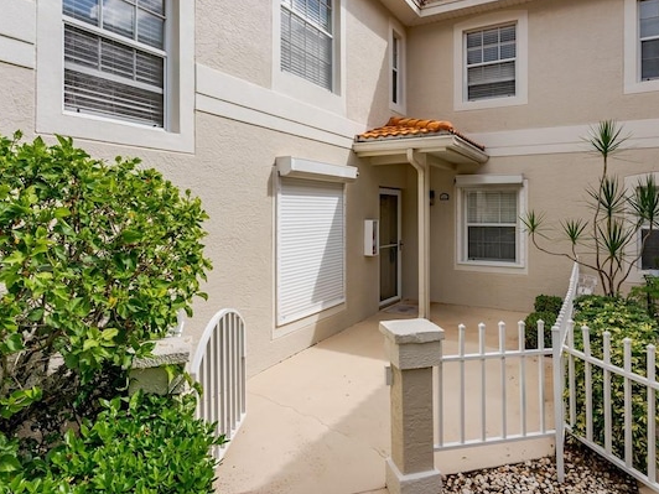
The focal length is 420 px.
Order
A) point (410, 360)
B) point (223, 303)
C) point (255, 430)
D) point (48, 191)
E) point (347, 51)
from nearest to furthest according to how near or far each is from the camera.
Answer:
point (48, 191) → point (410, 360) → point (255, 430) → point (223, 303) → point (347, 51)

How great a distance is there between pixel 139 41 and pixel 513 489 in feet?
19.1

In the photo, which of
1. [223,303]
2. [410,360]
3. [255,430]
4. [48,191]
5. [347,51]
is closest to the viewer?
[48,191]

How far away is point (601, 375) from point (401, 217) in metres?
7.52

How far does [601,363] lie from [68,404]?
13.4 ft

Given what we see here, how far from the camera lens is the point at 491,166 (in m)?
10.0

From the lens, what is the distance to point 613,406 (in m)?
3.64

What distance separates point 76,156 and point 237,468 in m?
2.88

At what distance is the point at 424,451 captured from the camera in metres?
3.26

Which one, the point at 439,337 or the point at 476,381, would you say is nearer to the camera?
the point at 439,337

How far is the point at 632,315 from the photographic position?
4.75m

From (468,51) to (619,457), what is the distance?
9459mm

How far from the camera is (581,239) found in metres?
9.14

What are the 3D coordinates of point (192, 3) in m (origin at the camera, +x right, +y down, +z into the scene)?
(-1.64, -2.91, 5.07)

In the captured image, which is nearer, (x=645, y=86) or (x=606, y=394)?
(x=606, y=394)

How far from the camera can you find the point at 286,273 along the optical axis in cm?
672

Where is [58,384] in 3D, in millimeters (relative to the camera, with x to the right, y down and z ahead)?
(-1767, 899, 2733)

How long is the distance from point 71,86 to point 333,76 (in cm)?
511

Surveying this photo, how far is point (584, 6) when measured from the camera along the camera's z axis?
9.09 metres

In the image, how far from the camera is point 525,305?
972 cm

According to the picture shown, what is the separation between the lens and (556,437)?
3.54m

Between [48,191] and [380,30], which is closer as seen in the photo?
[48,191]

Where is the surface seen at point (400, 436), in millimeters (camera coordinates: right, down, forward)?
(552, 1468, 3232)
